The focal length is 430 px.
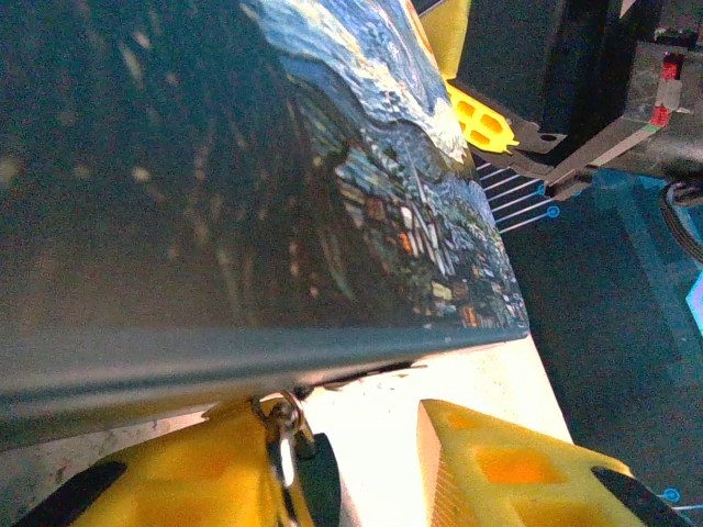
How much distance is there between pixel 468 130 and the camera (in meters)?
0.180

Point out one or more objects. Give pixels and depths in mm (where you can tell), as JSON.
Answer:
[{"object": "tiny silvery padlock", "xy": [283, 422], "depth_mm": 76}, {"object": "swirl-painted tin", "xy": [221, 165]}]

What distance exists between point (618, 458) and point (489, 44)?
67.7 centimetres

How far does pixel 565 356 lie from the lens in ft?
2.121

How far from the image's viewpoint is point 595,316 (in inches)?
24.66

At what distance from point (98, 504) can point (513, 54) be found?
0.171m

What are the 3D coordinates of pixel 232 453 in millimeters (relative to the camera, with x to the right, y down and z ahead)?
(-19, 31, 68)

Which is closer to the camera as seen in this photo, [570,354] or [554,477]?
[554,477]

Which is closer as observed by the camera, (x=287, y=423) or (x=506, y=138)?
(x=287, y=423)

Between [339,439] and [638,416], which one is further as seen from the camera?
[638,416]

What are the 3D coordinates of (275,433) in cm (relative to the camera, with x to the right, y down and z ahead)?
(-1.3, 2.9, 7.2)

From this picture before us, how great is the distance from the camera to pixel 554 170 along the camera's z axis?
6.97 inches

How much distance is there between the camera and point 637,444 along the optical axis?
604 mm

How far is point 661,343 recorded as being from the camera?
0.590 m

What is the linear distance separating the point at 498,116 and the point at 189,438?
0.482 ft

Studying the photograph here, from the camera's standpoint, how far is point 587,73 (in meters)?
0.155

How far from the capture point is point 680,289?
57.9 cm

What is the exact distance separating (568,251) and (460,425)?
645 mm
